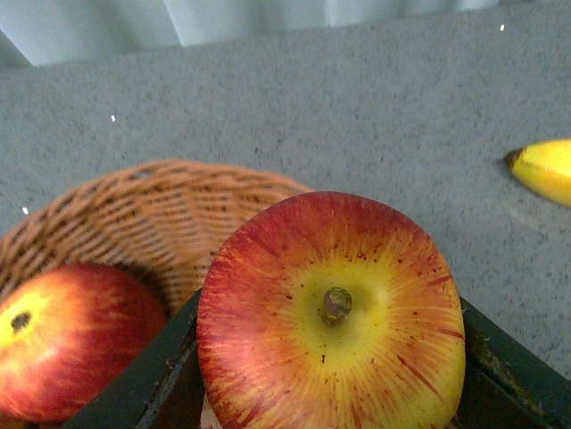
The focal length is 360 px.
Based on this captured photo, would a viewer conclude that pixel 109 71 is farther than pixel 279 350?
Yes

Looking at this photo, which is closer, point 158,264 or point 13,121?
point 158,264

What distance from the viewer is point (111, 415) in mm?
58

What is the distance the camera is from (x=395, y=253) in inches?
3.06

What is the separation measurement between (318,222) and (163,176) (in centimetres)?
12.7

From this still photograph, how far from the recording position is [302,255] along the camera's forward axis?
0.253 ft

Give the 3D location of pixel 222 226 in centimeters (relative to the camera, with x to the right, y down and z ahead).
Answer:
(-3.4, 0.4, 19.5)

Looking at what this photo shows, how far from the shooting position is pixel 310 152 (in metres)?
0.262

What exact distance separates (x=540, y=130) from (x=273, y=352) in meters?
0.273

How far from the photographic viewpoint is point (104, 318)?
0.482 ft

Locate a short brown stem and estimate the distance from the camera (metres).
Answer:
(336,305), 0.072 metres

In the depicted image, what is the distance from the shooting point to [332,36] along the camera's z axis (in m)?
0.325

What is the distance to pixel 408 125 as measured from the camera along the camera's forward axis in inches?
10.43

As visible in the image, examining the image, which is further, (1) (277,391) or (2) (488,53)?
(2) (488,53)

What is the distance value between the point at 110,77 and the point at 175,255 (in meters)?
0.220

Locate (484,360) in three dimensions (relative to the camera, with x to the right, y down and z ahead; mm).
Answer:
(40, 29, 72)

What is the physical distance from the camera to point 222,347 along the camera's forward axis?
0.072m

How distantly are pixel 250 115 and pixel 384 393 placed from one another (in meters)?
0.253
